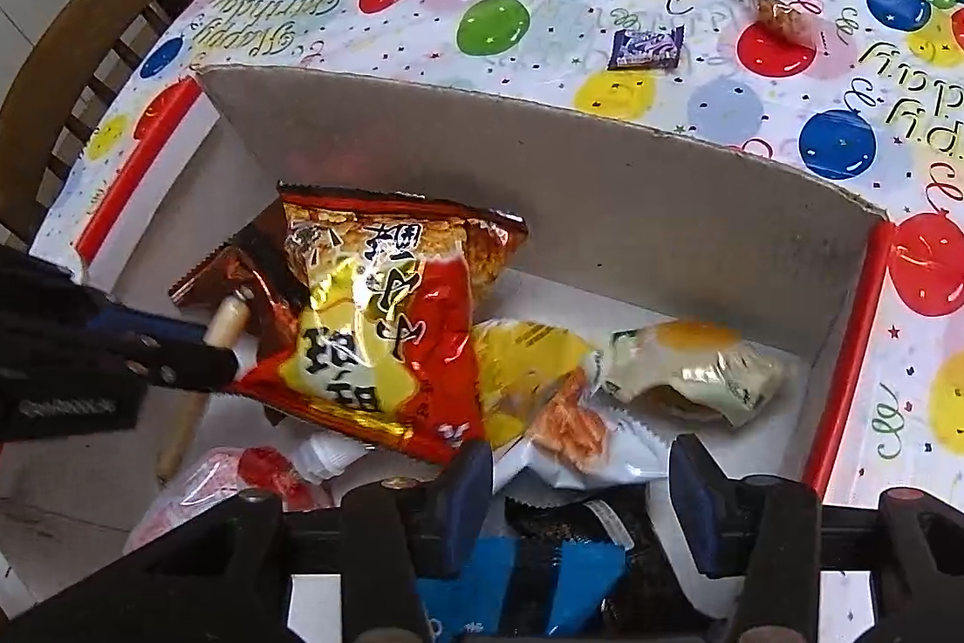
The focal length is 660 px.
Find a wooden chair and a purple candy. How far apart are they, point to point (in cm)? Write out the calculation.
Wooden chair: pixel (65, 64), depth ≈ 49.5 cm
Purple candy: pixel (646, 47), depth ≈ 33.6 cm
Offset across the image ≈ 58.7 cm
Depth offset = 49.5 - 33.6 = 15.9 cm
Total distance = √(offset across the image² + depth offset²) = √(58.7² + 15.9²) = 60.8 cm
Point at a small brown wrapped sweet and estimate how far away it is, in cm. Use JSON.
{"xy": [781, 17], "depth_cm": 32.1}
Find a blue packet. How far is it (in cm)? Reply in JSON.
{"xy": [519, 588], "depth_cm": 18.0}
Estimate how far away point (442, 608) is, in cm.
17.5
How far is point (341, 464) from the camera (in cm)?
22.8
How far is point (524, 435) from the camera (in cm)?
20.8
